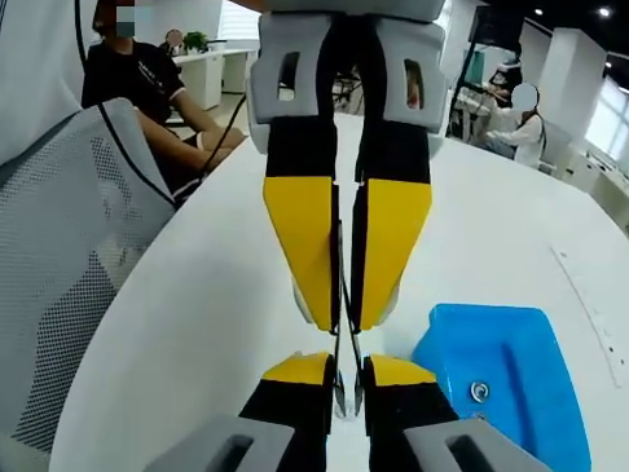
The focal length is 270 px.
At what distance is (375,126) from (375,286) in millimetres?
52

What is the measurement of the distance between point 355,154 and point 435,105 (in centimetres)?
42.4

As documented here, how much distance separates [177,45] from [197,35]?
290 millimetres

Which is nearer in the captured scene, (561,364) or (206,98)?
(561,364)

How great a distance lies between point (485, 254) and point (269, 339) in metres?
0.29

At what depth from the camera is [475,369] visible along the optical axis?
184 millimetres

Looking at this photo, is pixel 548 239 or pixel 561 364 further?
pixel 548 239

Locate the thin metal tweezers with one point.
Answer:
(339, 396)

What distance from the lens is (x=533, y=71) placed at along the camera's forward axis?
2.71 metres

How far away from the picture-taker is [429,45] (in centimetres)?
8.8

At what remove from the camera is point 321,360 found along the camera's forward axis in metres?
0.10

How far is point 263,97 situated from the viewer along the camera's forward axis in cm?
8.7

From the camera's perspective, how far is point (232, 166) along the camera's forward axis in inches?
16.06

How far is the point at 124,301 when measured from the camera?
0.666ft

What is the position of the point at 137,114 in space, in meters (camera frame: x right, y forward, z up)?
(-0.496, 0.581, 0.322)

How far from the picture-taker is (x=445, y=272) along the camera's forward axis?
0.28m

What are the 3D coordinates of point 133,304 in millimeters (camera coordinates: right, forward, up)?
(-166, 204, -61)

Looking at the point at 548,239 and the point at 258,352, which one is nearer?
the point at 258,352
